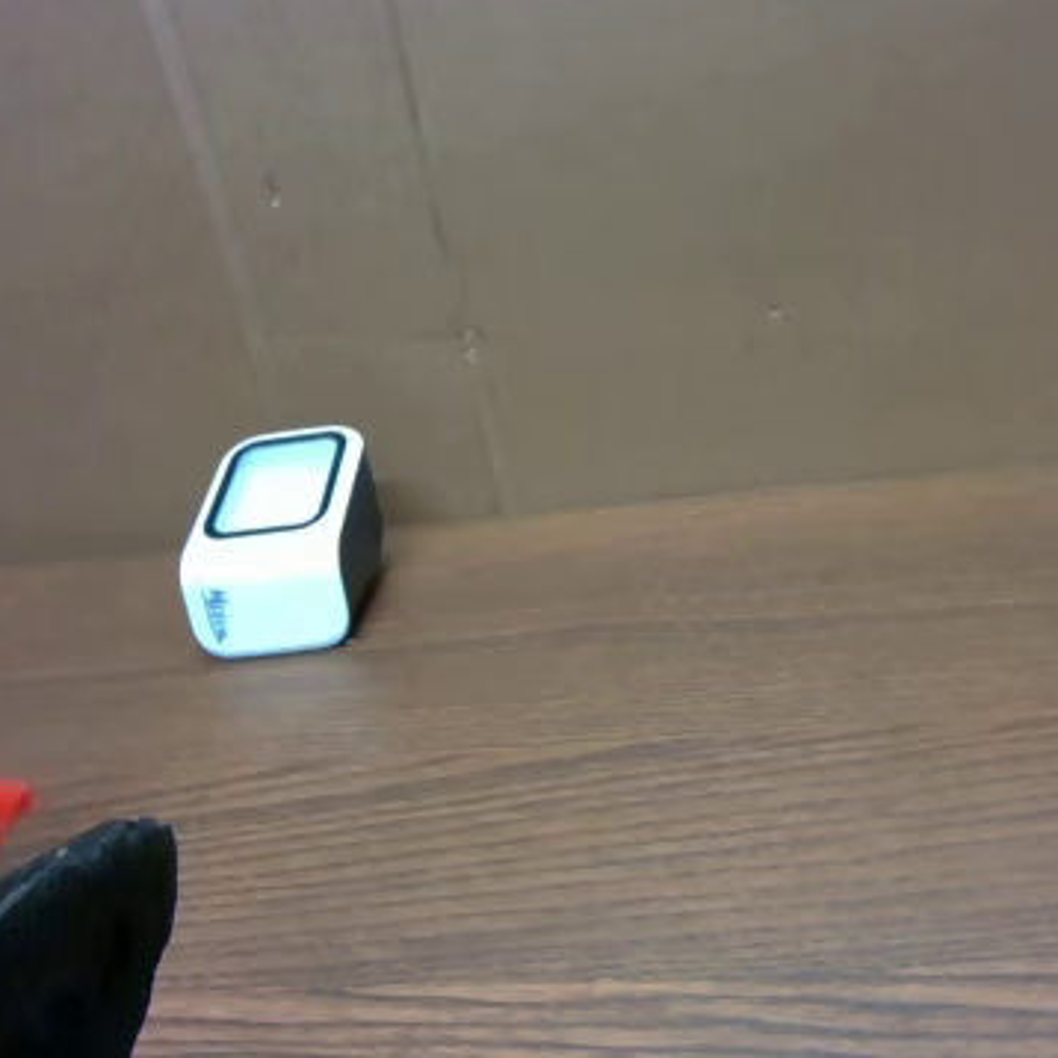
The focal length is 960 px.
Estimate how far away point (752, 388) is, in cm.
60.6
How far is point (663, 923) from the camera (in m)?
0.321
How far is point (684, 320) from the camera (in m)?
0.592
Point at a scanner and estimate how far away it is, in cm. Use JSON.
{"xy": [282, 542], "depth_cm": 50.8}
